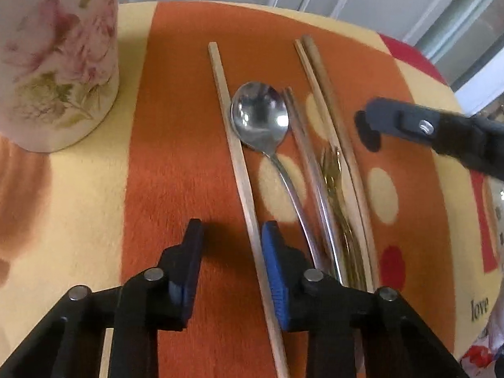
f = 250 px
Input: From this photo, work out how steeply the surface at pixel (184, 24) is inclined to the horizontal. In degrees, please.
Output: 0 degrees
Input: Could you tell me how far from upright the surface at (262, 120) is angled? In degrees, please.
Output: 62 degrees
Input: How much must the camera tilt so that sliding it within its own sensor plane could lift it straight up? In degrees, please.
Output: 67 degrees
